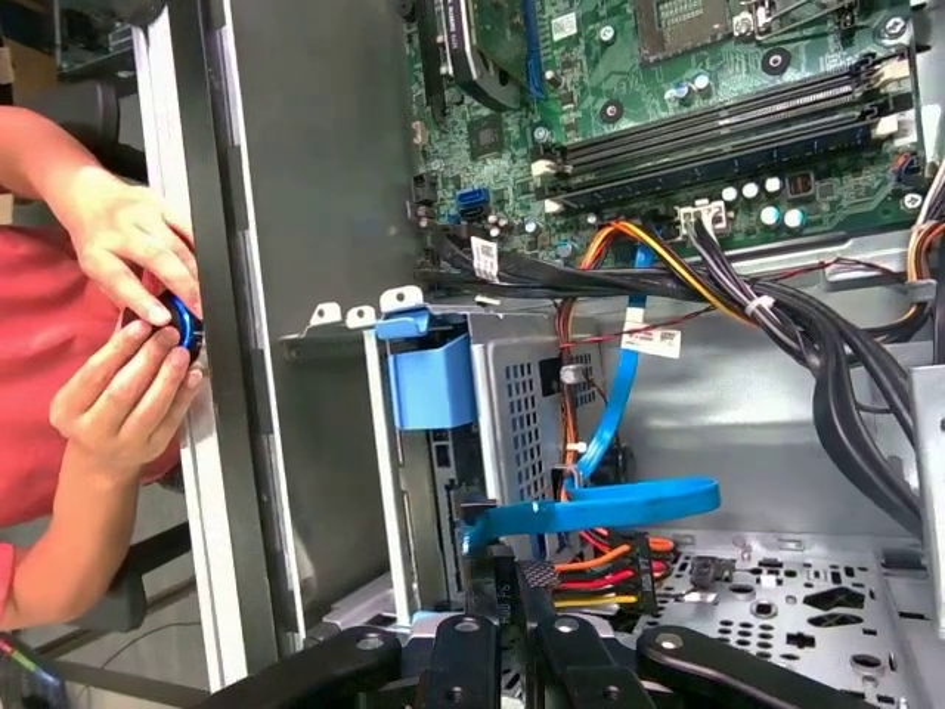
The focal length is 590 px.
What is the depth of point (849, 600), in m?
0.234
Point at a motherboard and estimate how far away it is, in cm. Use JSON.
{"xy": [762, 117], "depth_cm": 26.0}
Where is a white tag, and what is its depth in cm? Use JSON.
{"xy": [665, 343], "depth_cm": 25.2}
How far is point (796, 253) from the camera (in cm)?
26.6
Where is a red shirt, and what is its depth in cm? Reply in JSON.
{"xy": [56, 318], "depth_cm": 62.6}
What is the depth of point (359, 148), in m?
0.305
